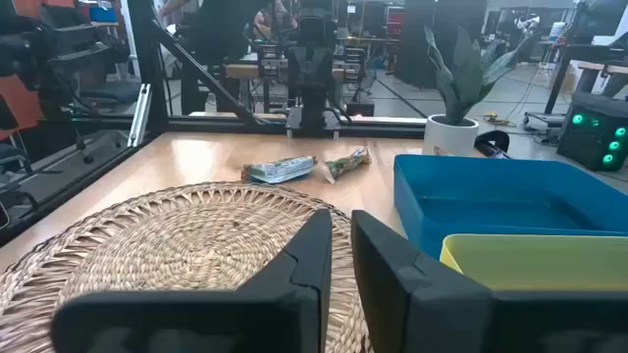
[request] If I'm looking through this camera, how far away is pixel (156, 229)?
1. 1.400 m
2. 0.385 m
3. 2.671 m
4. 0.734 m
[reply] 2
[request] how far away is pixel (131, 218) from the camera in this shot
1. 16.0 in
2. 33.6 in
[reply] 1
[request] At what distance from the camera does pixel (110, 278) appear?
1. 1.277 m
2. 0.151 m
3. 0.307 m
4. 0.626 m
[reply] 3
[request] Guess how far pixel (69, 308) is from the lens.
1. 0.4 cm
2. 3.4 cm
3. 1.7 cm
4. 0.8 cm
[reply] 2
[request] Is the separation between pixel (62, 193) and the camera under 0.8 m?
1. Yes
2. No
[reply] 1
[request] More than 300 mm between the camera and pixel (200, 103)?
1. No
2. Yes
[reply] 2
